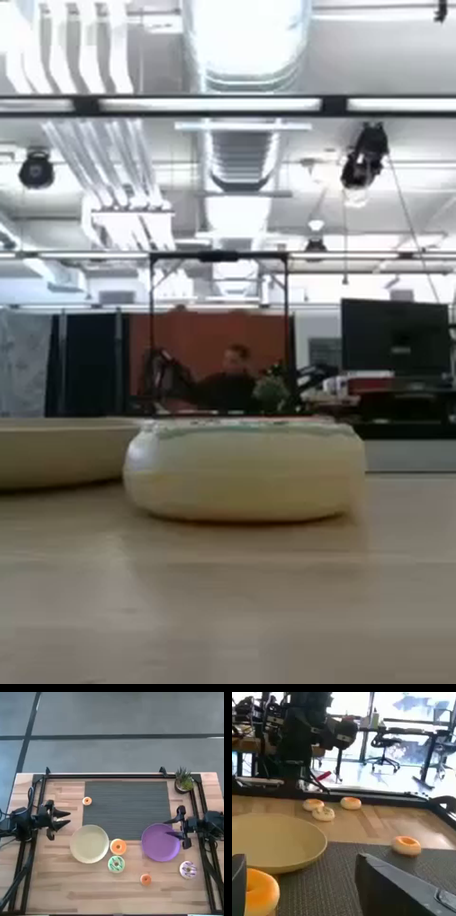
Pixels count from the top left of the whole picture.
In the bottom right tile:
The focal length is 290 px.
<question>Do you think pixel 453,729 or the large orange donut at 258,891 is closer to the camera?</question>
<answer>the large orange donut at 258,891</answer>
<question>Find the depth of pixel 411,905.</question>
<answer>about 7.9 cm</answer>
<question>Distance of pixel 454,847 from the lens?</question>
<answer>about 60.7 cm</answer>
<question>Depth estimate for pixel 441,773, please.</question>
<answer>about 443.7 cm</answer>
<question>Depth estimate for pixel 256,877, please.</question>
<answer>about 34.8 cm</answer>
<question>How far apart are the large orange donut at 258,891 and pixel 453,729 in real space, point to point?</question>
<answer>about 441.7 cm</answer>
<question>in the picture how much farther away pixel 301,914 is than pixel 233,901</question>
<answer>about 26.2 cm</answer>
